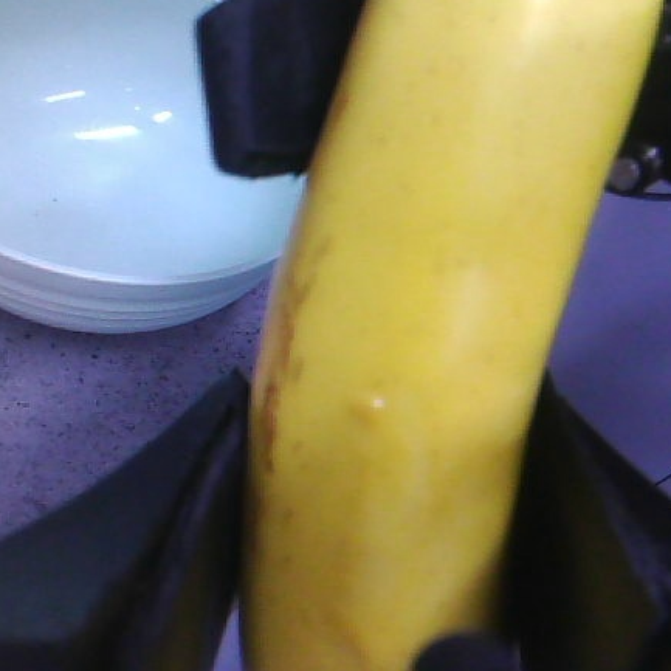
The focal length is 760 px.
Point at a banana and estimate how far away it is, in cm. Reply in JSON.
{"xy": [499, 51], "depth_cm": 9.0}
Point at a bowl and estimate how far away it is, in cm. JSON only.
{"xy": [62, 185], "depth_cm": 39.2}
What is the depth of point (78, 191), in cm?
39.4
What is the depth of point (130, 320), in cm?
30.3
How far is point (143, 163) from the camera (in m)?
0.415
